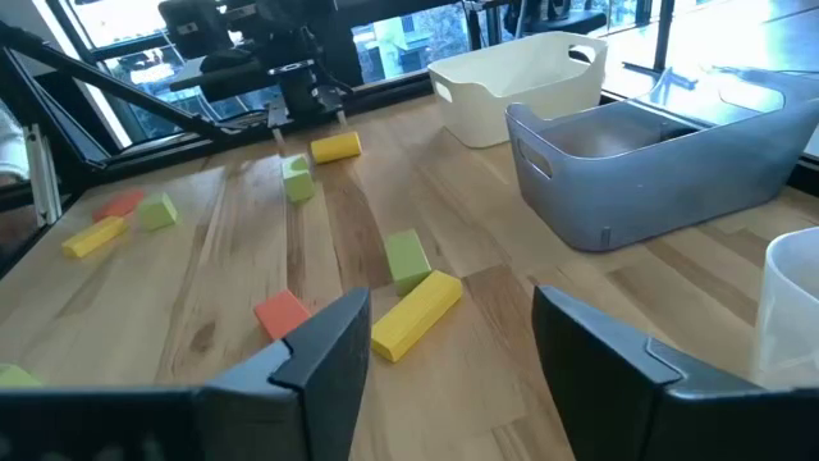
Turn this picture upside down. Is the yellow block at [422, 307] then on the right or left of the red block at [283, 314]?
Left.

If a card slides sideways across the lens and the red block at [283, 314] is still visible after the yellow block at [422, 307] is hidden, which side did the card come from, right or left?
Right.

